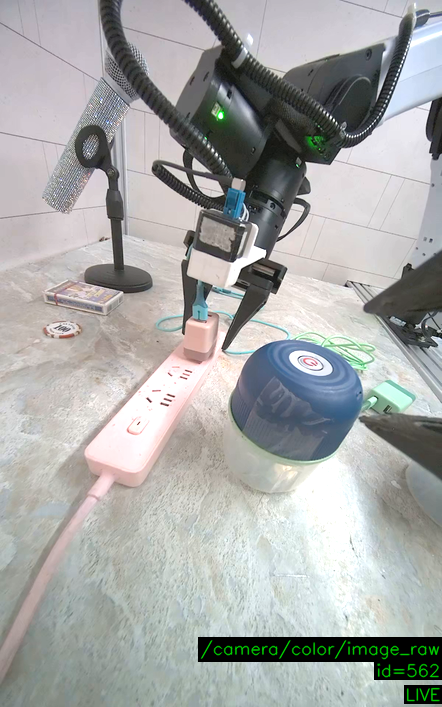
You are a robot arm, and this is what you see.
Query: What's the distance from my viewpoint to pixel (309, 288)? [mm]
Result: Around 689 mm
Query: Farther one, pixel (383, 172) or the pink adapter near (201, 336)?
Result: Pixel (383, 172)
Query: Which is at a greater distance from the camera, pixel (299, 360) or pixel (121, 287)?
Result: Pixel (121, 287)
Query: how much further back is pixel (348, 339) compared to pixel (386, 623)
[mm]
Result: Around 306 mm
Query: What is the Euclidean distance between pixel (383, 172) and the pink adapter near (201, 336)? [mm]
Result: Around 768 mm
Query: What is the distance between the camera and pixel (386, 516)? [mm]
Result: Around 211 mm
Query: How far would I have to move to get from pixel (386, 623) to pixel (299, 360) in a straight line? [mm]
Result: Around 174 mm
